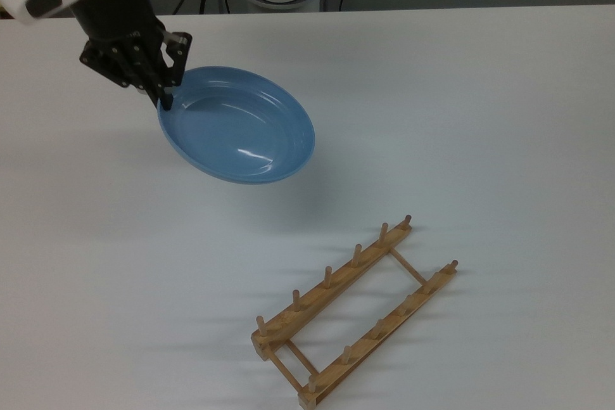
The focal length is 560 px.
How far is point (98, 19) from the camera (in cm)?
55.0
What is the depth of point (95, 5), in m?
0.537
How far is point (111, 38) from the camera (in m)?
0.567
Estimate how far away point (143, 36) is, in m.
0.596
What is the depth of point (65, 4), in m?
0.514
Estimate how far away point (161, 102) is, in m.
0.682
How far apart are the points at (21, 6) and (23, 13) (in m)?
0.006
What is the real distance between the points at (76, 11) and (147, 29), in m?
0.070
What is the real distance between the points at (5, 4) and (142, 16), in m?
0.122
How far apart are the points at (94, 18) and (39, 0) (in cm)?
5.7
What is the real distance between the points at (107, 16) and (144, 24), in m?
0.040
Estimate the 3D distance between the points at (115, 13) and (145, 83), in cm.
11.8
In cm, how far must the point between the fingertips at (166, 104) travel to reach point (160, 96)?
2.8
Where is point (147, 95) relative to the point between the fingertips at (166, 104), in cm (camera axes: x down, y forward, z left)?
-0.7, -2.2, 1.6
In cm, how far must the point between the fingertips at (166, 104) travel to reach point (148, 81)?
4.2
